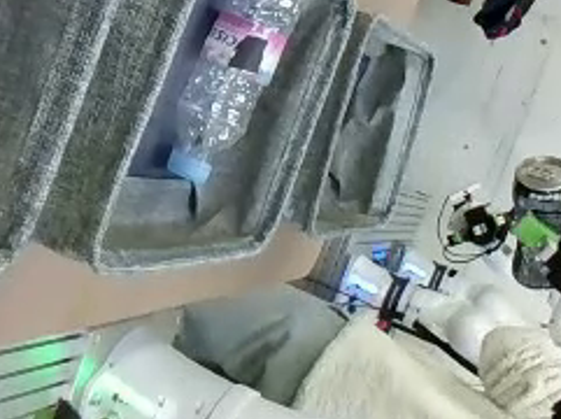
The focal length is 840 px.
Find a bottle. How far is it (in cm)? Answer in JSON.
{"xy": [247, 38], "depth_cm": 58.1}
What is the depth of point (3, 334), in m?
0.520
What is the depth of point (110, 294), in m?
0.644
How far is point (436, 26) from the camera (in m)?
3.737
